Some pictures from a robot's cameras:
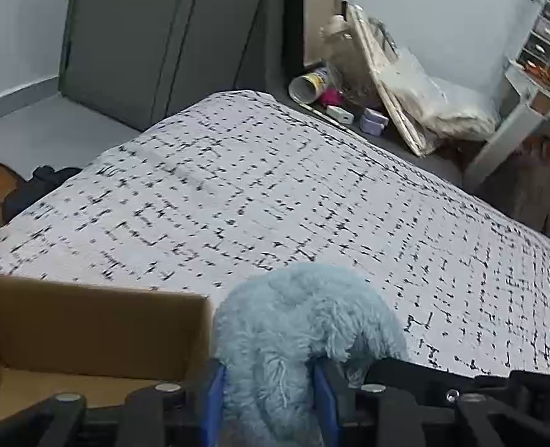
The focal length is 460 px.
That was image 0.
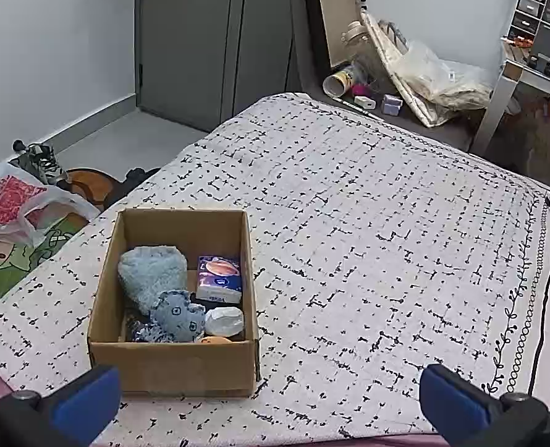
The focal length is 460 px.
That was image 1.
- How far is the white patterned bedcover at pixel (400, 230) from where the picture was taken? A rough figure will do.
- The white patterned bedcover at pixel (400, 230) sits about 689 mm away.
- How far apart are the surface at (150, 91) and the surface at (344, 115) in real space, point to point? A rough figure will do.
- It comes to 1212 mm.
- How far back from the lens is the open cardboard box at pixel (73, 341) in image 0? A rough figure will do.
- 281 mm, roughly.
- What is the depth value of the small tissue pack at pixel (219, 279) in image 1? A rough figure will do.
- About 527 mm from the camera.
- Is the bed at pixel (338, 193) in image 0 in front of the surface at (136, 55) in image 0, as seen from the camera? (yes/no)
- yes
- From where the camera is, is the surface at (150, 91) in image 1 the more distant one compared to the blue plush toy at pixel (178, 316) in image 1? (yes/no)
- yes
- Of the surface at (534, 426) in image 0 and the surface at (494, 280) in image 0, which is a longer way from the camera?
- That would be the surface at (494, 280) in image 0.
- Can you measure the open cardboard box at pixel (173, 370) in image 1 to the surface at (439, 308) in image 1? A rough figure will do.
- Estimated: 340 mm.
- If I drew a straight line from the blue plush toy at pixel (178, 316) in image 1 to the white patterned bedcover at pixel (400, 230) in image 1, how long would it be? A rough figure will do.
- Best guess: 383 mm.
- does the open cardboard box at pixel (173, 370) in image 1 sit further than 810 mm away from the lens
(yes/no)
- no
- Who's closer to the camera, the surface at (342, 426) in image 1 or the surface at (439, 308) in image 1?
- Should be the surface at (342, 426) in image 1.
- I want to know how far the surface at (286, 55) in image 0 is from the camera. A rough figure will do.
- I'd say 908 mm.
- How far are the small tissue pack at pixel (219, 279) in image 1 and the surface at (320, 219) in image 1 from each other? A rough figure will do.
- That's roughly 223 mm.
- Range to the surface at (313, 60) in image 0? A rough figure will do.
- Close to 940 mm.
